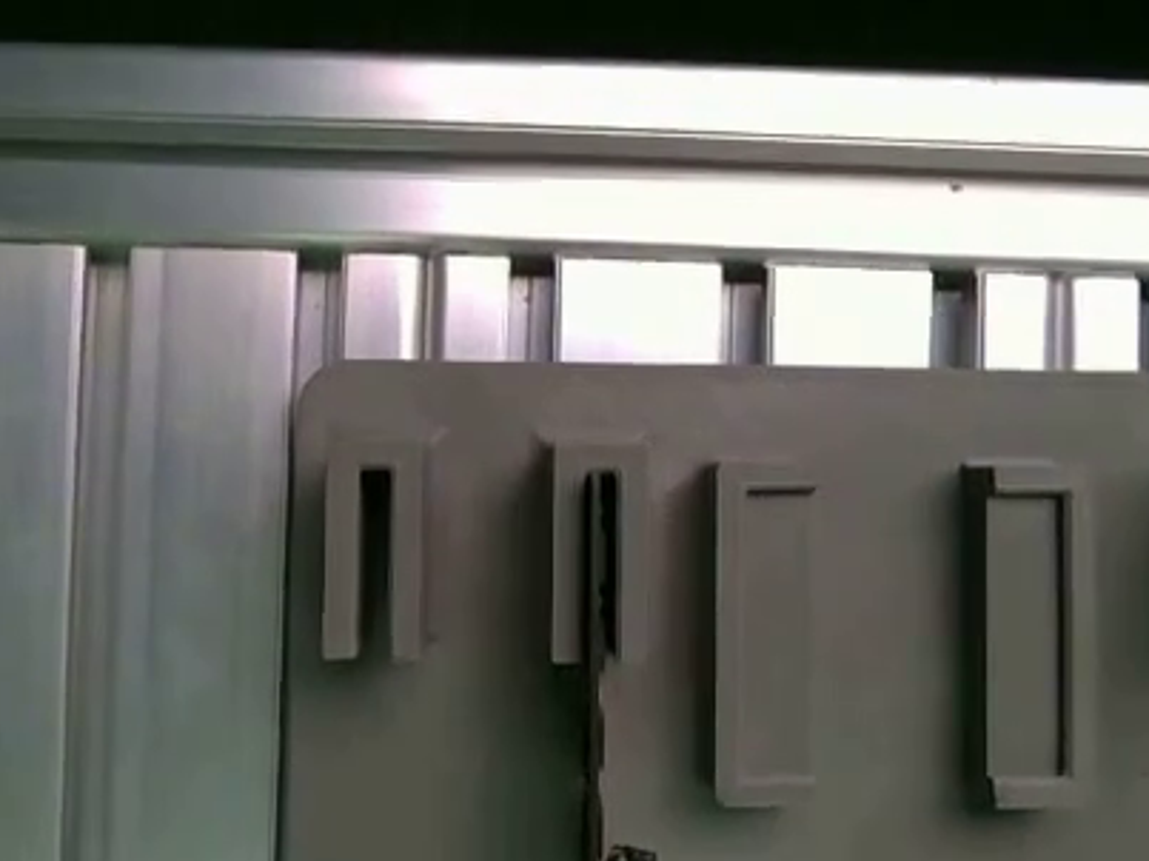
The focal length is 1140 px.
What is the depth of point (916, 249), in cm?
21.1
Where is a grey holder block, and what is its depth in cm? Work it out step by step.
Position in the image: (1030, 620)
Opposite edges: (1026, 462), (1034, 806)
Span in pixels = sqrt((1034 - 1026)**2 + (806 - 462)**2) = 344 px
Physical span ~ 5.8 cm
Distance = focal length * physical span / span in pixels = 1140 * 5.8 / 344 = 19.2 cm
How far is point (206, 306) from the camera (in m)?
0.208
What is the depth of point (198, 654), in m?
0.206
